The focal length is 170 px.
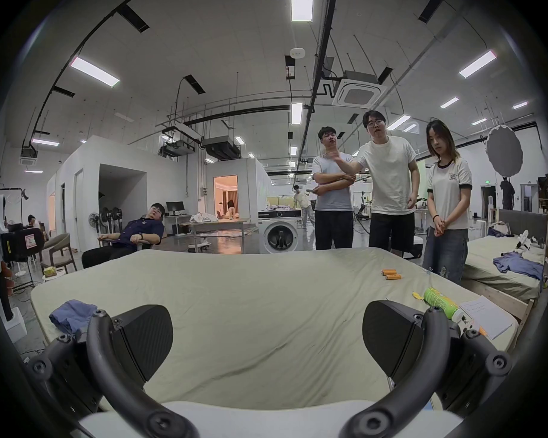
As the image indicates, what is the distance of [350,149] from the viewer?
9.050 m

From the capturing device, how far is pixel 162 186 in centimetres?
544.7

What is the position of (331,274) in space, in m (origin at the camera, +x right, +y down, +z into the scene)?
(0.273, 0.262, 0.752)

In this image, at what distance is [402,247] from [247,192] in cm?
657.7

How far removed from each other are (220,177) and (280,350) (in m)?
7.687

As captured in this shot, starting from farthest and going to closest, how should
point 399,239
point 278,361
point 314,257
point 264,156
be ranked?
1. point 264,156
2. point 399,239
3. point 314,257
4. point 278,361

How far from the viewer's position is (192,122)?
14.476 feet

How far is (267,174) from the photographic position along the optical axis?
926.3 cm

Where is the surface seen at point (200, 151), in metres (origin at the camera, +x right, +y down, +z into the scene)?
(-3.228, -2.998, 6.693)

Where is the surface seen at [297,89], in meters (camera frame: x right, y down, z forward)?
(0.928, -4.898, 5.204)

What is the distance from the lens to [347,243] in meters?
1.585

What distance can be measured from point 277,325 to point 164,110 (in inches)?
333.22

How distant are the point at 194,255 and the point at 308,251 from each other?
2.715 ft

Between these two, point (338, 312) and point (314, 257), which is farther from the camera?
point (314, 257)

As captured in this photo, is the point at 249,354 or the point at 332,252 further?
the point at 332,252

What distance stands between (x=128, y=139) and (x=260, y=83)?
7148mm

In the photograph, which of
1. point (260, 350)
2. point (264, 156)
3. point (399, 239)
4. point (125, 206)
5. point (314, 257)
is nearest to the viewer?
point (260, 350)

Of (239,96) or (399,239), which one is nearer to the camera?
(399,239)

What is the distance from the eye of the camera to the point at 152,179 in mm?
4957

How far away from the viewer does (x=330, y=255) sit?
1.038m

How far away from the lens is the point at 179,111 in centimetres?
533.4

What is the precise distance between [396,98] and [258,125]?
6.833 metres

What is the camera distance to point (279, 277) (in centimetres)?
76.2
